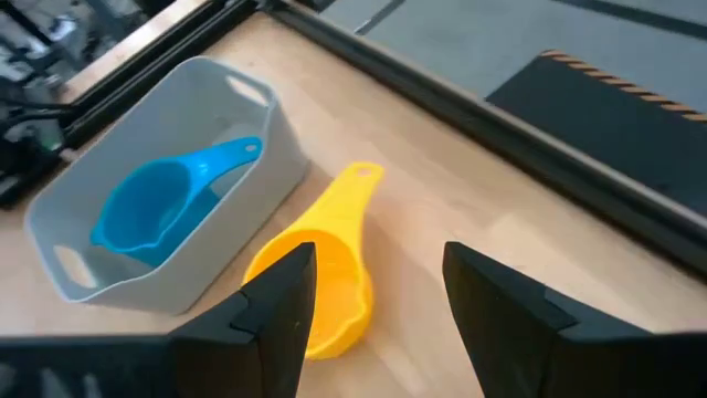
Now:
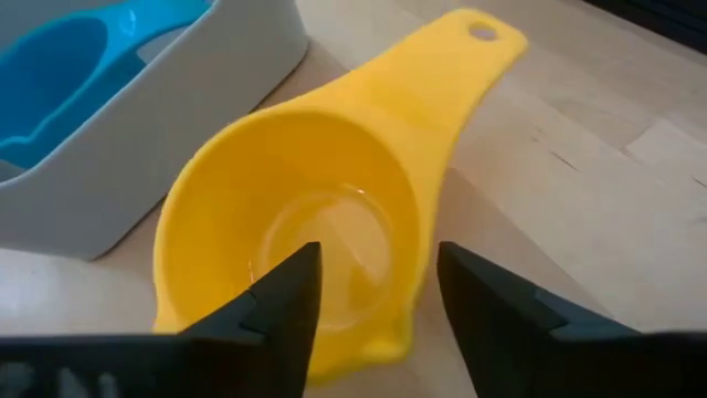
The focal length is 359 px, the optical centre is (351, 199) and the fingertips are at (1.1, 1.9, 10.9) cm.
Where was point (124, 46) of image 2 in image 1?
[203, 183]
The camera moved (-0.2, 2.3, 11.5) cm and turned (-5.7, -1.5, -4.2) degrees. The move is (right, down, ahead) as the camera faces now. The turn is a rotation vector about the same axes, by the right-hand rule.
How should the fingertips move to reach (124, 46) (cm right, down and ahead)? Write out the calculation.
In image 1: (203, 183)
Lens distortion: small
Without the rotation = (203, 183) rotated by (5.7, 1.5, 4.2) degrees = (215, 137)
Parallax in x = 215 - 124 = 91 px
Pixels from centre = 215 - 351 = -136 px
Depth = (focal length × move right - pixels from centre × move ahead) / parallax = (359 × (-0.2) - (-136) × 11.5) / 91 = (-71.8 - (-1564)) / 91 = 1492.2 / 91 = 16.4 cm
Right of the camera = (x - centre x) × depth / focal length = (124 - 351) × 16.4 / 359 = -10.4 cm
Down from the camera = (y - centre y) × depth / focal length = (46 - 199) × 16.4 / 359 = -7.0 cm
Offset = (right, down, depth) - fingertips = (-10.4, -7.0, 16.4) - (1.1, 1.9, 10.9) = (-11.5, -8.9, 5.5) cm
Would closing now pinch that exact spot? no
